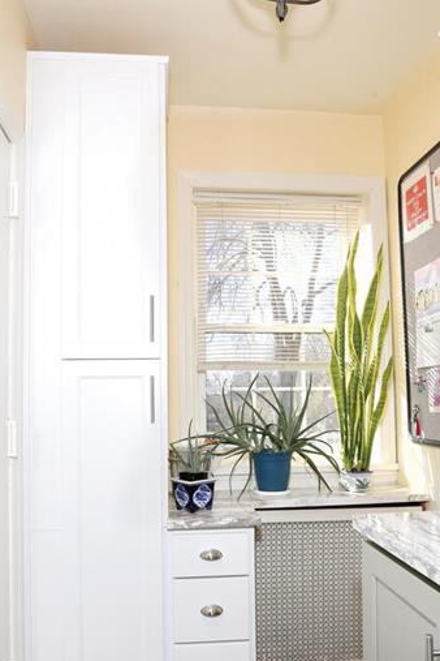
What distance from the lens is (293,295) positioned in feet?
9.12

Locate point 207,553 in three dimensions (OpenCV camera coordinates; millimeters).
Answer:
(-46, 831, 1966)

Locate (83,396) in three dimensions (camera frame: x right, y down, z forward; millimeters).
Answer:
(-502, 247, 1975)

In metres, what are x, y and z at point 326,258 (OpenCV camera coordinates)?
(0.54, -0.36, 2.83)

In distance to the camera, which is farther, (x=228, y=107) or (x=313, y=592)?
(x=228, y=107)

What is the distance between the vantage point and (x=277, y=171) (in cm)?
278

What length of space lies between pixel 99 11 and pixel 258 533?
7.02 ft

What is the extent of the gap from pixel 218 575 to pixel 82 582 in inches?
19.6

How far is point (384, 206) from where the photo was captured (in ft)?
9.20

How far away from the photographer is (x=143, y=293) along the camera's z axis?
2.04 metres

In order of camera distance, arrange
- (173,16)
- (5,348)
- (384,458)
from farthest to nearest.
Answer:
(384,458) → (173,16) → (5,348)

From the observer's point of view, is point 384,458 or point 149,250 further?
point 384,458

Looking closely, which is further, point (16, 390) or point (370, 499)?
point (370, 499)

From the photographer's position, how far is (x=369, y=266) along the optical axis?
9.20 feet

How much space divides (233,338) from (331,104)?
123cm

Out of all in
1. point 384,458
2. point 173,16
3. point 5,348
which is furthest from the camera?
point 384,458

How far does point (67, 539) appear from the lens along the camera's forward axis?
6.21 feet

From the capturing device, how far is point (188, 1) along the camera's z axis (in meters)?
2.06

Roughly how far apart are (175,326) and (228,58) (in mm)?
1166

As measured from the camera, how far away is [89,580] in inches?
74.4

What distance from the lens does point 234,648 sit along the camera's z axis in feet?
6.35

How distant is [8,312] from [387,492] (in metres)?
1.79

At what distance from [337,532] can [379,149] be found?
189cm
